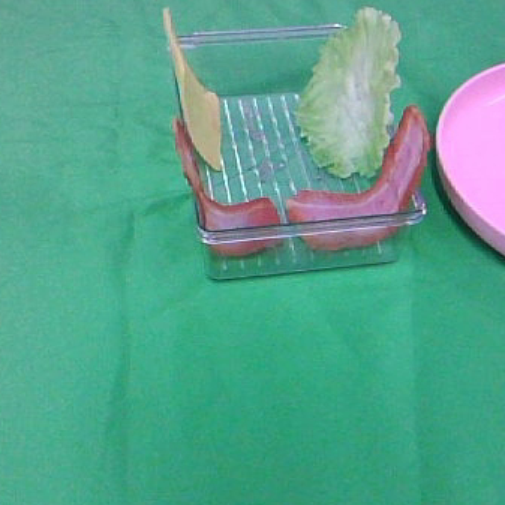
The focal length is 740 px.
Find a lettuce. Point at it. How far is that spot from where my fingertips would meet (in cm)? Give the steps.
Where the fingertips would meet: at (261, 447), depth ≈ 12.1 cm
Lettuce: at (343, 114), depth ≈ 49.3 cm
Ahead = object depth − fingertip depth = 49.3 − 12.1 = 37.2 cm
Right of the fingertips ≈ 5.4 cm
Down from the fingertips ≈ -12.4 cm
Total distance = √(ahead² + right² + down²) = √(37.2² + 5.4² + (-12.4)²) = 39.6 cm
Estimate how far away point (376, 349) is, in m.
0.423
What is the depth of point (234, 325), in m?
0.428
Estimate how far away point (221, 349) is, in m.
0.418
